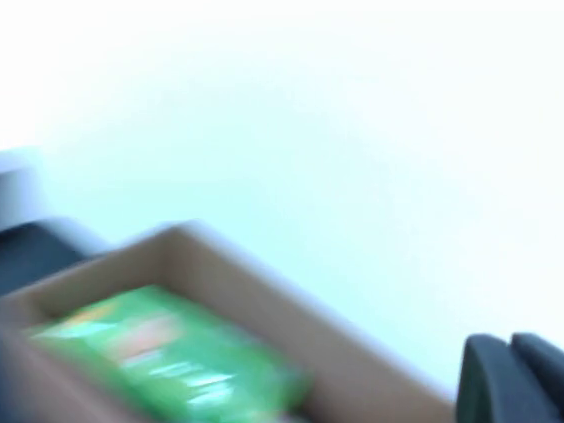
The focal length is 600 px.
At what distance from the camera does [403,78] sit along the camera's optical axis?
43.7cm

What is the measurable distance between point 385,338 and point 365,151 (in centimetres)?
17.9

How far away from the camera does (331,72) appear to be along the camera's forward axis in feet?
1.545

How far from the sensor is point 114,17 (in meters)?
0.595

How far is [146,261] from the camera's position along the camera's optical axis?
23.29 inches

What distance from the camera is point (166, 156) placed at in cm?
63.6

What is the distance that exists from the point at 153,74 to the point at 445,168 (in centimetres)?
30.5

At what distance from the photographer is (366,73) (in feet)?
1.488

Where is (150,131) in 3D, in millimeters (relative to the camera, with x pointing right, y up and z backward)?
(-138, 84, -634)

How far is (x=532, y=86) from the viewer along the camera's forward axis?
390 mm

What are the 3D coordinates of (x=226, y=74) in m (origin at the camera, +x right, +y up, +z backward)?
(-0.049, 0.122, -0.539)

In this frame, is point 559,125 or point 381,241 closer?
point 559,125

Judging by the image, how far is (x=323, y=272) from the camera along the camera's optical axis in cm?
56.9

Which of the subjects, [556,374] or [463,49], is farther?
[463,49]

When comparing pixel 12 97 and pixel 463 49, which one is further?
pixel 12 97

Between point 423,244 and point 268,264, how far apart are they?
17.6 cm

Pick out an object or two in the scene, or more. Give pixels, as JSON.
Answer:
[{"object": "green bag", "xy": [168, 364]}]

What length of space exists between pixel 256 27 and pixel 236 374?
280 millimetres
